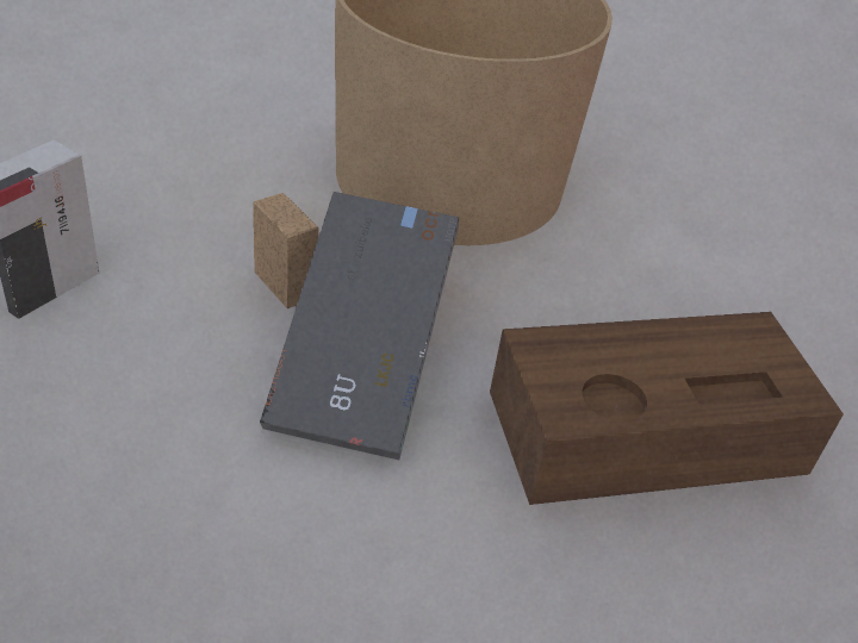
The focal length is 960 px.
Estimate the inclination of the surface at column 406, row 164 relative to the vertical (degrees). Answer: 3
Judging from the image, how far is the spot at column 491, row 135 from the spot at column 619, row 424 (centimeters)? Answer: 21.4
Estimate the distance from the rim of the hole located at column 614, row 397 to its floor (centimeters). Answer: 0.7
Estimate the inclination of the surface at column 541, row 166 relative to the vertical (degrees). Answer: 3
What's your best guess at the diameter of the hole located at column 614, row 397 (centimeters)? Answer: 3.4
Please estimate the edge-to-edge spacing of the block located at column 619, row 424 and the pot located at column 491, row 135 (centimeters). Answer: 13.6
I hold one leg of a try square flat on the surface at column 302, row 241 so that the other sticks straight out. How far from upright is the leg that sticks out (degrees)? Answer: 90
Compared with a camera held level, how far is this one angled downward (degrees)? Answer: 41
